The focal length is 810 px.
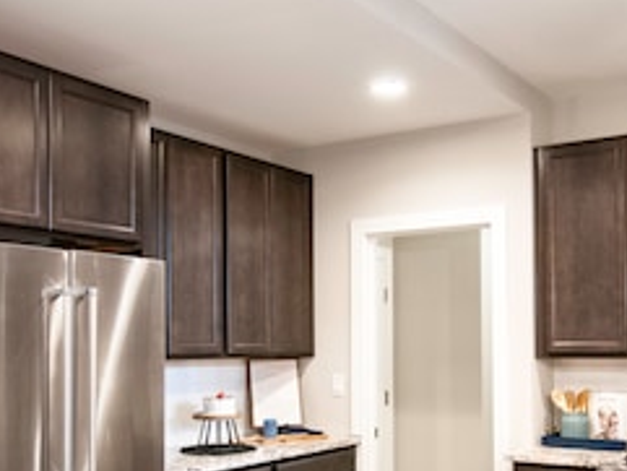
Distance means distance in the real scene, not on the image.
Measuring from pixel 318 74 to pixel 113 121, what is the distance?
881 mm

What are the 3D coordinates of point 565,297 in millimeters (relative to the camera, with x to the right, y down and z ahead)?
(1248, 314, 3910)

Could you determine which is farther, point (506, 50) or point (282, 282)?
point (282, 282)

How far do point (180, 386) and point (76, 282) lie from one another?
58.5 inches

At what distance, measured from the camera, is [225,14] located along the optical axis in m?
2.95

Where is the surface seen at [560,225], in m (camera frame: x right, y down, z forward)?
(1.23, -0.04, 3.96)

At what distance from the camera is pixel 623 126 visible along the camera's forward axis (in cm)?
410

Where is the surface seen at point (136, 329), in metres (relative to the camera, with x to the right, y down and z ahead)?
(-0.67, 0.37, 3.12)

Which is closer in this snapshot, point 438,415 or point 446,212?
point 446,212

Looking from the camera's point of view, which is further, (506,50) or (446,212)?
(446,212)

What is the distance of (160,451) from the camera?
3.14 metres

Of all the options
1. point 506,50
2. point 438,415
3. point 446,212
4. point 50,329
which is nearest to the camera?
point 50,329

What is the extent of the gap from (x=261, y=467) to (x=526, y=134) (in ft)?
6.98

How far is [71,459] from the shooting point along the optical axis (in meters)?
2.77

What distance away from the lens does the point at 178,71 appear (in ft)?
11.7

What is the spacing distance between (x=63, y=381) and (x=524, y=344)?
7.50 ft

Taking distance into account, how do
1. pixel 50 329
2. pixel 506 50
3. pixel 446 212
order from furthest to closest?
pixel 446 212 → pixel 506 50 → pixel 50 329

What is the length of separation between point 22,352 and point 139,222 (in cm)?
90

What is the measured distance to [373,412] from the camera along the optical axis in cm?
448

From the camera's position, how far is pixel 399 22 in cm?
307

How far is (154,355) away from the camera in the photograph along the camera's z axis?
3.19 meters

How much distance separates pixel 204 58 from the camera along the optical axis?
3.40 metres

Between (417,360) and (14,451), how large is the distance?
379 centimetres
